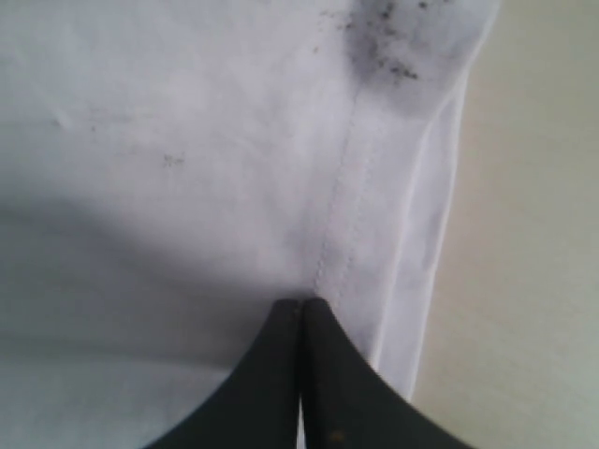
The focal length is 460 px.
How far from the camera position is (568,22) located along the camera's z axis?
0.130m

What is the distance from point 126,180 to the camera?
4.57 inches

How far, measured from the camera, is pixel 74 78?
112 mm

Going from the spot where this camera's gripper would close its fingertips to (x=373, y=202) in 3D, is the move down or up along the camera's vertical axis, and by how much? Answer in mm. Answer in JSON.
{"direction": "up", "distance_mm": 34}

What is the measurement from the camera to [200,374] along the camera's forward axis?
125 mm

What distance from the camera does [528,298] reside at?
0.444 ft

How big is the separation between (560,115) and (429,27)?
4.6 centimetres

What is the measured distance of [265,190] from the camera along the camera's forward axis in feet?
0.405

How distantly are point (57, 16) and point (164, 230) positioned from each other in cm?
5.7

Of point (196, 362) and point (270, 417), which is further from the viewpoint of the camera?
point (196, 362)

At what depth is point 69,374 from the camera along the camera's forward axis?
4.76 inches

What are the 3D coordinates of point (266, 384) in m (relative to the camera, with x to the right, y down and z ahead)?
(-0.005, 0.030, 0.077)

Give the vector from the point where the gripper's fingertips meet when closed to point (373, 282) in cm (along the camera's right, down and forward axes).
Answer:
(2.0, -1.2, 1.2)

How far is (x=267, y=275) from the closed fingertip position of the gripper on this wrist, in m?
0.018

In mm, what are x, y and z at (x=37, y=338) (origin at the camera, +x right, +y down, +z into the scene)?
(-65, 34, 117)

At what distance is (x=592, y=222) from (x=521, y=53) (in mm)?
52

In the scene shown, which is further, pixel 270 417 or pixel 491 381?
pixel 491 381

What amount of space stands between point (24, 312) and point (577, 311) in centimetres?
15.0

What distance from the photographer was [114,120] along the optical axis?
0.377 ft

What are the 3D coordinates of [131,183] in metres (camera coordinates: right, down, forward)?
(-0.042, -0.005, 0.116)

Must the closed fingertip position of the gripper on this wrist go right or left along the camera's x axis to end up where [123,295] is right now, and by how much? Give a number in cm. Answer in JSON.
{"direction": "left", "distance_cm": 4.7}

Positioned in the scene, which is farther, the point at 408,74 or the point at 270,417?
the point at 408,74

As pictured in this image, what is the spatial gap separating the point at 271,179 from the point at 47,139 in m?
0.055

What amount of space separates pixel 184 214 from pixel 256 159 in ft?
0.077

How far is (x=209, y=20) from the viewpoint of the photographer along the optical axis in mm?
118
